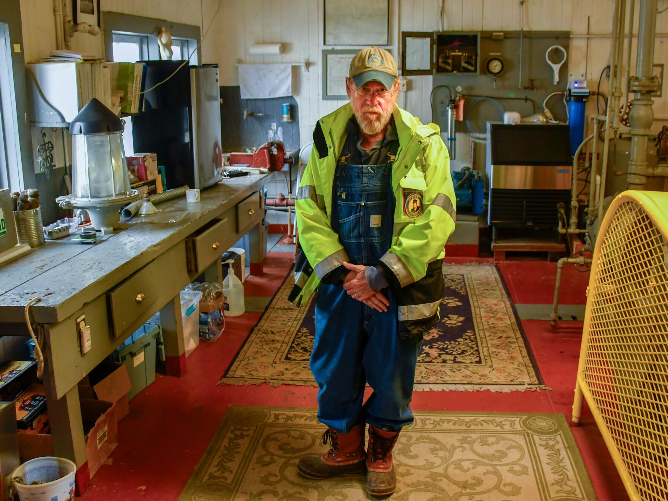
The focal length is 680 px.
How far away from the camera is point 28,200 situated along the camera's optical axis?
2.95 meters

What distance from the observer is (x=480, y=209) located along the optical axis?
608 cm

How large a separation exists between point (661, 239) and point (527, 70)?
171 inches

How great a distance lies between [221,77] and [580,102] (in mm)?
3314

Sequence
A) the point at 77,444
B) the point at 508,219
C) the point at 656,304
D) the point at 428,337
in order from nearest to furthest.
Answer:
1. the point at 656,304
2. the point at 77,444
3. the point at 428,337
4. the point at 508,219

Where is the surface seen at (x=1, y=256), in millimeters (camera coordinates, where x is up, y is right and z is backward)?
(-24, -1349, -2783)

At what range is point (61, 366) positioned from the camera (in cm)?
235

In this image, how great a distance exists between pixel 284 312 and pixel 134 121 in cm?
158

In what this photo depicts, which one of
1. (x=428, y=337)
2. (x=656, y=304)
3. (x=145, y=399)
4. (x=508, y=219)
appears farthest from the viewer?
(x=508, y=219)

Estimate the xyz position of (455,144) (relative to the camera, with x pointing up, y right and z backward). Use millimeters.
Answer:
(1006, 1156, -6404)

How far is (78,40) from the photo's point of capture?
3779mm

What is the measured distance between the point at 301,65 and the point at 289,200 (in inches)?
53.5

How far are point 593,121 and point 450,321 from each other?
2.88 m

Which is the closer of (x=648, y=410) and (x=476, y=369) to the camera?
(x=648, y=410)

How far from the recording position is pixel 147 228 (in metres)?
3.37

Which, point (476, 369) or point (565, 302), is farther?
point (565, 302)

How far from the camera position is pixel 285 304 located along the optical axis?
475 cm

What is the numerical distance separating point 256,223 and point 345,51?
7.09 feet

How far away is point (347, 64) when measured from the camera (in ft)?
20.7

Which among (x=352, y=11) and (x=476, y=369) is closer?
(x=476, y=369)

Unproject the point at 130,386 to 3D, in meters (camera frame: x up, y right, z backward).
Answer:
(-0.63, -0.95, -3.18)

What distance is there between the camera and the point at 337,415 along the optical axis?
264 cm

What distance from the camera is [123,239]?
10.4 ft
